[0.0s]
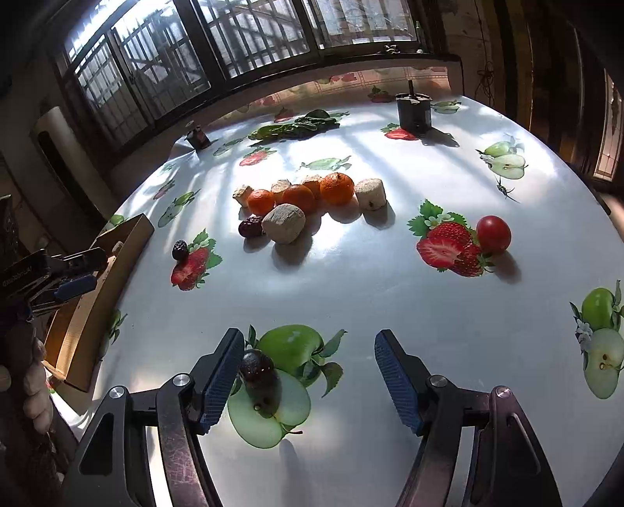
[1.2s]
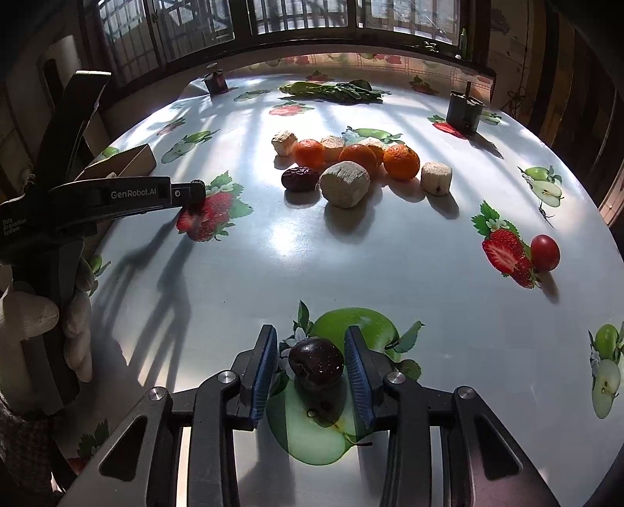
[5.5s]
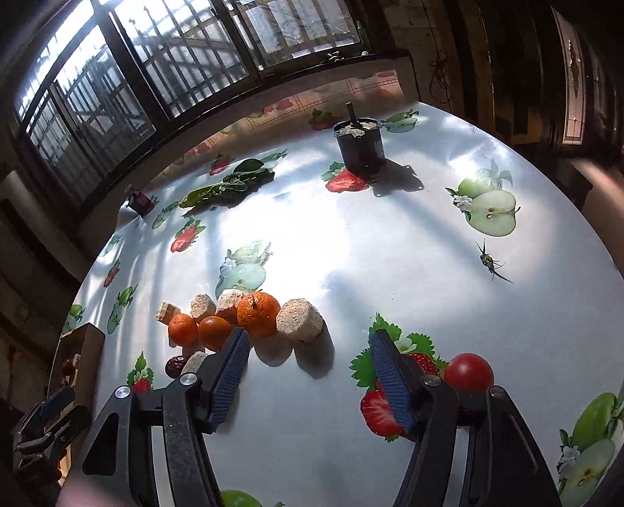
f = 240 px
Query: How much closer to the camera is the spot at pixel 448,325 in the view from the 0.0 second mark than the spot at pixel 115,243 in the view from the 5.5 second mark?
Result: 39cm
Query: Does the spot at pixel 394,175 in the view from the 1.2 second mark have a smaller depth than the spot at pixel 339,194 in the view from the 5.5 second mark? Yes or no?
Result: yes
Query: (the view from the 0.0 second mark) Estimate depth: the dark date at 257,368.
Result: about 14cm
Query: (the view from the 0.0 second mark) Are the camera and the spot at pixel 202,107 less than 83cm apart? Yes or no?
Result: no
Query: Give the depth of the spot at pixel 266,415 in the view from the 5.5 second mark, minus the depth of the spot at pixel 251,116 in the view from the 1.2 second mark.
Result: -18cm
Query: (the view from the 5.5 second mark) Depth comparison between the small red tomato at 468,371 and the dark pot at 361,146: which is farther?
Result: the dark pot
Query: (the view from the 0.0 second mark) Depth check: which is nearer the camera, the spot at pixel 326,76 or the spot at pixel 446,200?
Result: the spot at pixel 446,200
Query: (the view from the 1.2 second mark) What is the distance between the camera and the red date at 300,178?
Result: about 19cm
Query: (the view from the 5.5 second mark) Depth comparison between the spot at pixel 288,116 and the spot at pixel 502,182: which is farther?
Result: the spot at pixel 288,116
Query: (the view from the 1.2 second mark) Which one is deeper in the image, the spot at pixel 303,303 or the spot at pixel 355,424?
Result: the spot at pixel 303,303
